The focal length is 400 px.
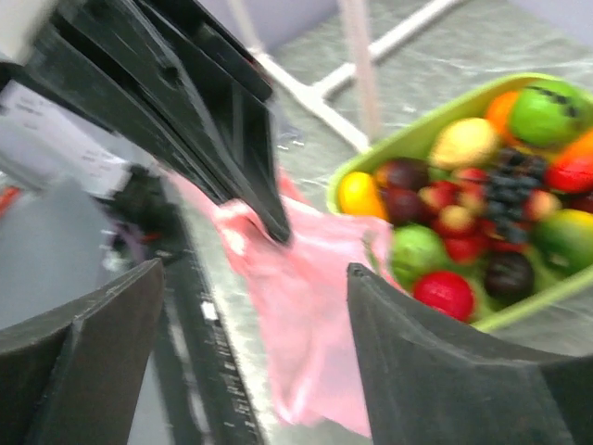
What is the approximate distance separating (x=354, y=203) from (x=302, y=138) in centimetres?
22.6

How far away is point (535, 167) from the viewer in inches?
19.72

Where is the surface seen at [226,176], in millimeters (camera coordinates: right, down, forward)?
(-29, -19, 163)

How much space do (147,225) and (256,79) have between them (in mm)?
566

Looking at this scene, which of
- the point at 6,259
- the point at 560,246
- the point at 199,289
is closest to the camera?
the point at 560,246

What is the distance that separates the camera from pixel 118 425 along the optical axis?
0.105 metres

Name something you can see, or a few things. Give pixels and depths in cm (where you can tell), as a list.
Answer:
- fake fruits [507,195]: 46.7 cm
- bag [303,315]
- lime-green tray [414,139]: 59.2 cm

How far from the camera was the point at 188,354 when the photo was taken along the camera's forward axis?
0.595m

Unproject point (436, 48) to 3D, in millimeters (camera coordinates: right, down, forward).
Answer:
(252, -315, 742)

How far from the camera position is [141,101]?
15.9 cm

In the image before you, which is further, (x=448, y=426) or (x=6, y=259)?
(x=6, y=259)

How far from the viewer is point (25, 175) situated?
842 millimetres

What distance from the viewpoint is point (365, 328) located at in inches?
4.87

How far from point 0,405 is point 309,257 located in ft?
0.456

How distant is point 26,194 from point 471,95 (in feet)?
3.054

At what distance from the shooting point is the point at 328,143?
71.2cm

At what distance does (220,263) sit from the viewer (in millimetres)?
659

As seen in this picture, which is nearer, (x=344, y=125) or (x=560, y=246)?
(x=560, y=246)
